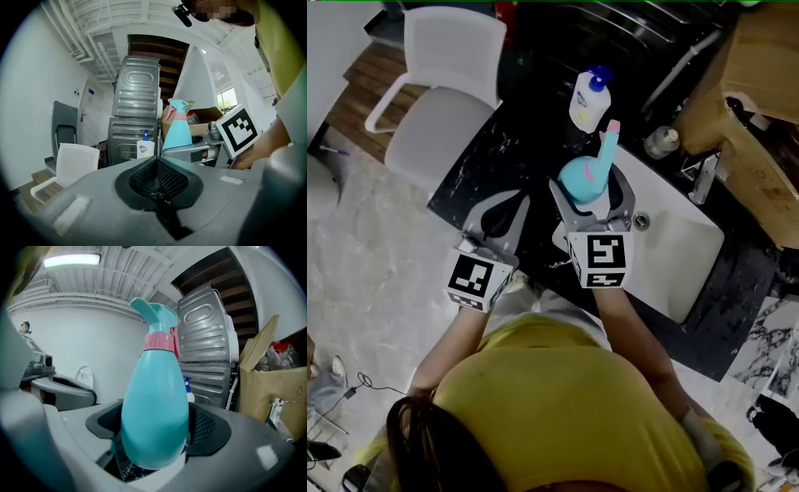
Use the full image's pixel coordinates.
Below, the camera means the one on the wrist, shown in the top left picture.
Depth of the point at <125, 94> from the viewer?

about 69.1 centimetres

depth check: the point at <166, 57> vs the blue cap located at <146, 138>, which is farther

the point at <166, 57>

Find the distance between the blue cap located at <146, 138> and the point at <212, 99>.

about 107.8 centimetres

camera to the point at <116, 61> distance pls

about 156.3 centimetres

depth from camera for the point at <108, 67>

about 152.1 centimetres

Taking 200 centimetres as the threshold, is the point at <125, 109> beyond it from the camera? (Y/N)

N

